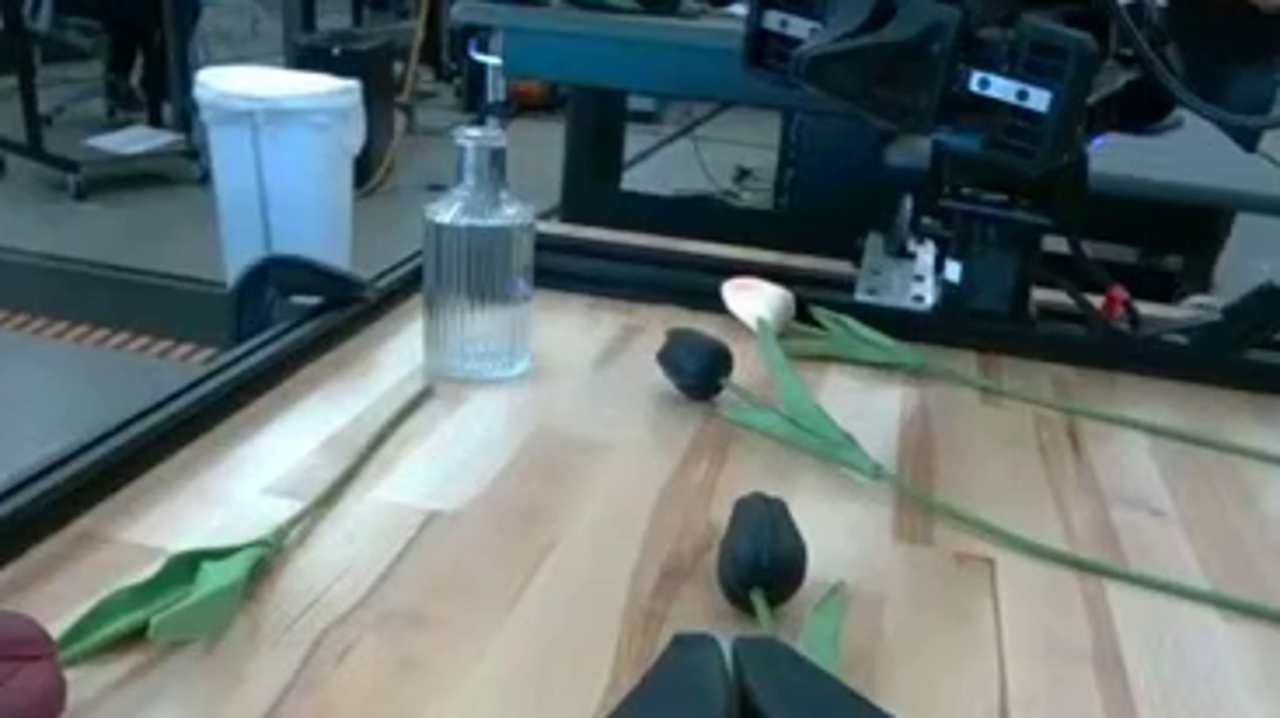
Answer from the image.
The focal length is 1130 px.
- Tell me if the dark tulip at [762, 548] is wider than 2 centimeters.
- Yes.
